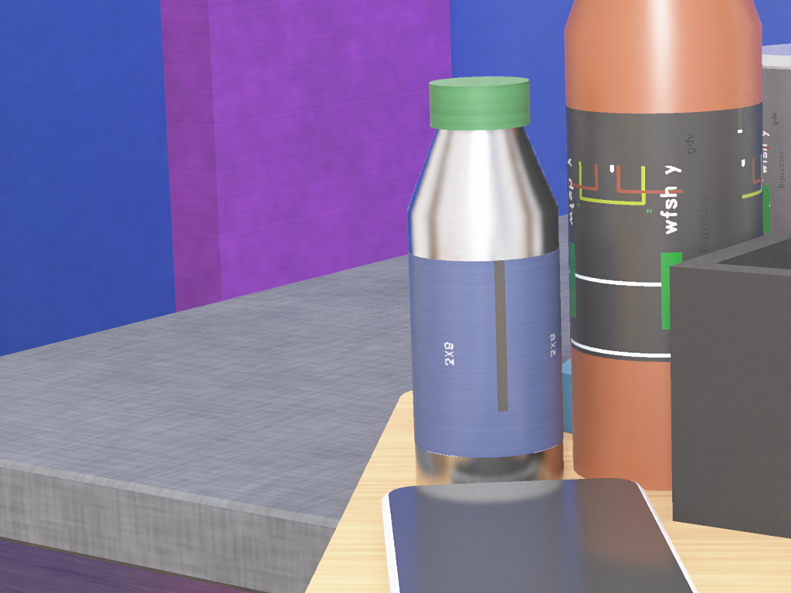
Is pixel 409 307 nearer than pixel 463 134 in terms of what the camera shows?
No

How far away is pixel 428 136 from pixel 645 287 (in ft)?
8.683

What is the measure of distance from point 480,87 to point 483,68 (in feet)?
9.586

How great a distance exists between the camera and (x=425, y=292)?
70.9 centimetres

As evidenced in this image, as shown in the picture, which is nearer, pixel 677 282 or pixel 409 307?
pixel 677 282

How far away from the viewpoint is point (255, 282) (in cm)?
307.8

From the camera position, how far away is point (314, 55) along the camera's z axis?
10.281 ft

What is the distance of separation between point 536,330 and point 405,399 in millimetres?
155

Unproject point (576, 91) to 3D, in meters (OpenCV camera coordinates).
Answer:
(0.055, -0.062, 0.718)

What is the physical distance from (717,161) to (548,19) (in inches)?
113.85

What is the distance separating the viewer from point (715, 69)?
2.302 ft

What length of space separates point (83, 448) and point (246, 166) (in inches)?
88.56

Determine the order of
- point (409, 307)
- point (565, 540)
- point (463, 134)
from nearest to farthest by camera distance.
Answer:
point (565, 540) → point (463, 134) → point (409, 307)

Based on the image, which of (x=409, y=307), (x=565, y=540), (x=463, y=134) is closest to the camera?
(x=565, y=540)

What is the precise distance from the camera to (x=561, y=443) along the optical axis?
2.383 feet

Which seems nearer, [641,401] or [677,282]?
[677,282]

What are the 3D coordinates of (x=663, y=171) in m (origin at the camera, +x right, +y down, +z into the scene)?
(0.079, -0.037, 0.705)

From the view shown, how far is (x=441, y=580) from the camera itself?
614 mm

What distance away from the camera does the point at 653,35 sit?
2.289 ft

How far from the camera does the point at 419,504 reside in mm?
686

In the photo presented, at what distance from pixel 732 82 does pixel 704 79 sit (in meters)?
0.010

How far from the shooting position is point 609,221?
2.343 ft

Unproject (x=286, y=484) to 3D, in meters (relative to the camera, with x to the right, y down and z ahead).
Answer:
(-0.034, 0.059, 0.751)
